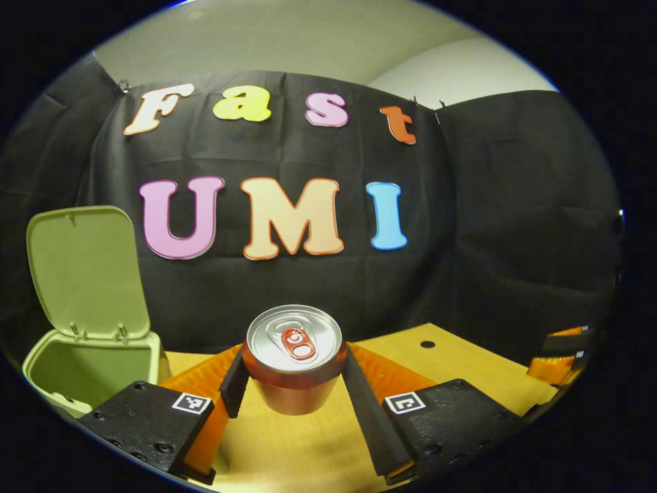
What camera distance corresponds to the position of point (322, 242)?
0.710 m

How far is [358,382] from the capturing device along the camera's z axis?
0.304ft

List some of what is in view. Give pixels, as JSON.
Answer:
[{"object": "wooden table", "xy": [477, 373]}]

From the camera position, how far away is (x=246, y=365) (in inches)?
4.30

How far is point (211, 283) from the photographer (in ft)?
1.942

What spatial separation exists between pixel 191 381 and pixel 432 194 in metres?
0.961

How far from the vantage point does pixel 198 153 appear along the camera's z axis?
0.562 m

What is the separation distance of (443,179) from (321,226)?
0.625m

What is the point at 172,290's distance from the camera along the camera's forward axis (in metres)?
0.546

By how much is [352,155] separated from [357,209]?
244 mm

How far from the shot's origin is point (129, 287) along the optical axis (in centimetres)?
17.3

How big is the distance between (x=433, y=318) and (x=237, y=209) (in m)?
0.887

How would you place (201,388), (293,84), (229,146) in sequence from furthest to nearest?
(293,84) → (229,146) → (201,388)

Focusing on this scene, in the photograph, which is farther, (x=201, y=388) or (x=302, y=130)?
(x=302, y=130)

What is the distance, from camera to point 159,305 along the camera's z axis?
0.531m

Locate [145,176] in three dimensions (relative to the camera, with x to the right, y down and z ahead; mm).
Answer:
(-601, -277, 495)

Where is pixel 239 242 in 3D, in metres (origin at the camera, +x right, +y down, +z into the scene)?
(-0.271, -0.016, 0.620)

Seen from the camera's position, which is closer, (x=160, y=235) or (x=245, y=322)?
(x=160, y=235)
